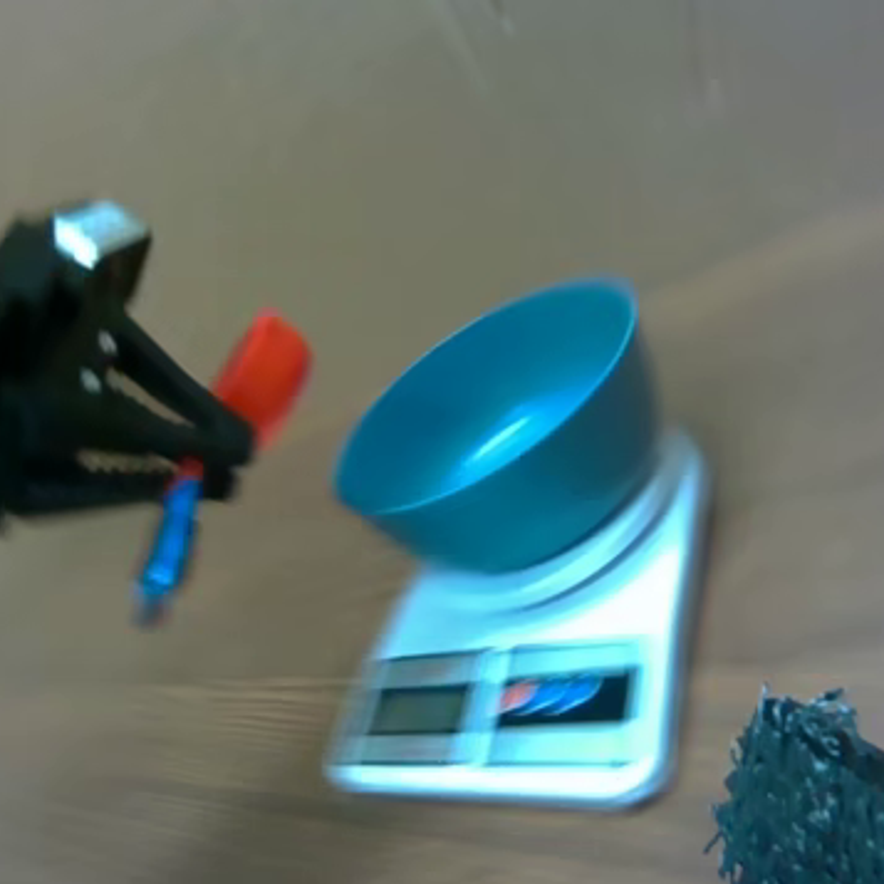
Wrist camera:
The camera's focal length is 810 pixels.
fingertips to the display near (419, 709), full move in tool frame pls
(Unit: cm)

2.8 centimeters to the right / 18.8 centimeters down / 20.7 centimeters forward

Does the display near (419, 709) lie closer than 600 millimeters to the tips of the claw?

Yes

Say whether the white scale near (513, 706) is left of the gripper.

No

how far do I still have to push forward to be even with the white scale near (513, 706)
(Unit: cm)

18.2 centimeters

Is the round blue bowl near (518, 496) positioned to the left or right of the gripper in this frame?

Right

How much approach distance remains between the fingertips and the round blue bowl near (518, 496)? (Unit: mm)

212 millimeters

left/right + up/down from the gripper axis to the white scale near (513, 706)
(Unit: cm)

6.4 centimeters to the right / 16.3 centimeters down

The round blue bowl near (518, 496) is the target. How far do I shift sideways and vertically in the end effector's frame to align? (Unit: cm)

6.4 centimeters to the right / 8.2 centimeters down

